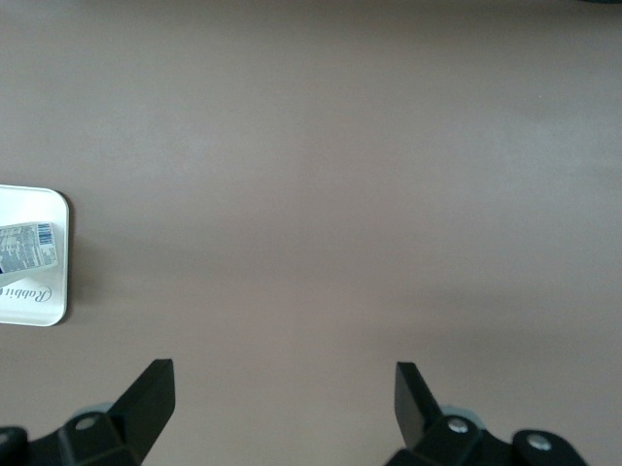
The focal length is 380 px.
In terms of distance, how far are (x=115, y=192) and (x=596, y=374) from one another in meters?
0.822

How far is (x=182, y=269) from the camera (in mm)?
594

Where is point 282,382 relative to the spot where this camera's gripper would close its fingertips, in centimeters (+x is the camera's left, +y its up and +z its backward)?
(4.0, -18.0, -44.6)

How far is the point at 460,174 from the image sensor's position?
22.71 inches

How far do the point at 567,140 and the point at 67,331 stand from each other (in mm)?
845

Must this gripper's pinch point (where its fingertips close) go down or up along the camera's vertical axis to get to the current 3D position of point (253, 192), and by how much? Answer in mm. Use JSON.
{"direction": "up", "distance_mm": 124}

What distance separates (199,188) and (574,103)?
1.928 ft

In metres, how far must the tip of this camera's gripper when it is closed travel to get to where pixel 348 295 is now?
0.438

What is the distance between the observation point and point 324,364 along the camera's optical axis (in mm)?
606

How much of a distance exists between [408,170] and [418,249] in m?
0.125

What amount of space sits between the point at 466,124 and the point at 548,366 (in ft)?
1.345

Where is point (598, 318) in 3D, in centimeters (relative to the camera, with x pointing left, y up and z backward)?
(-45.5, -13.5, -59.5)

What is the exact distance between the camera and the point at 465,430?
0.333 ft

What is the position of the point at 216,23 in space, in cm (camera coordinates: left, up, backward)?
(14.6, 31.6, -55.9)

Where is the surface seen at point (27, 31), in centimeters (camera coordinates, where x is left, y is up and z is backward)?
(43.0, 30.6, -56.2)

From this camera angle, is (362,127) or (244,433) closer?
(362,127)

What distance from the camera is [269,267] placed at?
59.2cm

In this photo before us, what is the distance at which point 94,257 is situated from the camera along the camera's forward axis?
0.594 meters

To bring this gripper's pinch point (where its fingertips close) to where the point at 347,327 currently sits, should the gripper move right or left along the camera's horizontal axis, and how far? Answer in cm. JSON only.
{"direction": "right", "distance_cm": 6.5}

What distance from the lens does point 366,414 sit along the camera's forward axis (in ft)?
2.011

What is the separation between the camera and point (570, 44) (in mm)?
558

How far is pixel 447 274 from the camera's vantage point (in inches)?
23.27

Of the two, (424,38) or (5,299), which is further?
(5,299)

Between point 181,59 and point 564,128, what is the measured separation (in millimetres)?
592
